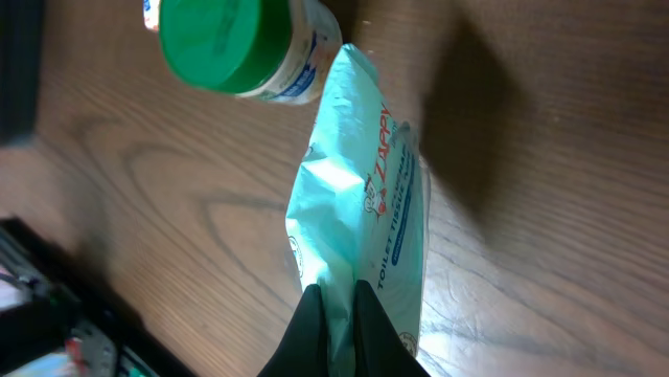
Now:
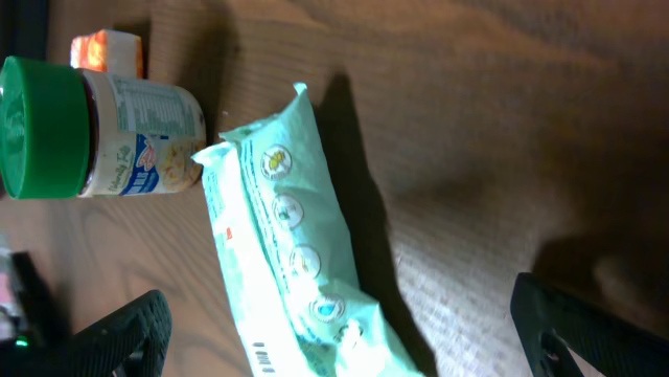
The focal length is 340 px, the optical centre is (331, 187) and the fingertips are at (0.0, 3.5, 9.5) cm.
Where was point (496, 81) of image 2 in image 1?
out of view
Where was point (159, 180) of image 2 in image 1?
[312, 82]
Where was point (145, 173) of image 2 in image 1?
[308, 72]
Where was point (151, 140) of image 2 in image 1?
[319, 39]
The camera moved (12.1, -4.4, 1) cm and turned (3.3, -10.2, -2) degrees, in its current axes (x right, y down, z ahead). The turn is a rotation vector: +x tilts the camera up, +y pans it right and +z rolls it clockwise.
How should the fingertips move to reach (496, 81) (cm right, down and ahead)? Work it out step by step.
In image 1: out of view, so can't triangulate
Estimated depth ≈ 10.4 cm
Right of the camera = (x - centre x) × depth / focal length = (496 - 331) × 10.4 / 340 = 5.0 cm
Down from the camera = (y - centre y) × depth / focal length = (81 - 187) × 10.4 / 340 = -3.2 cm
Offset = (right, down, depth) - fingertips = (5.0, -3.2, 10.4) - (0.0, 3.5, 9.5) = (5.0, -6.7, 0.9) cm
Is that point where the fingertips would close? no
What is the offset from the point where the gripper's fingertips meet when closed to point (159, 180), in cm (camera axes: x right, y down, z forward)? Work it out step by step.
In image 1: (312, 82)
Lens distortion: small
Without the rotation = (312, 82) rotated by (-3.3, 10.2, 2) degrees = (376, 103)
Parallax in x = 376 - 159 = 217 px
Pixels from centre = 376 - 331 = 45 px
Depth = (focal length × move right - pixels from centre × move ahead) / parallax = (340 × 12.1 - 45 × 1) / 217 = (4114 - 45) / 217 = 4069 / 217 = 18.8 cm
Right of the camera = (x - centre x) × depth / focal length = (159 - 331) × 18.8 / 340 = -9.5 cm
Down from the camera = (y - centre y) × depth / focal length = (180 - 187) × 18.8 / 340 = -0.4 cm
Offset = (right, down, depth) - fingertips = (-9.5, -0.4, 18.8) - (0.0, 3.5, 9.5) = (-9.5, -3.9, 9.3) cm
Is that point where the fingertips would close? no
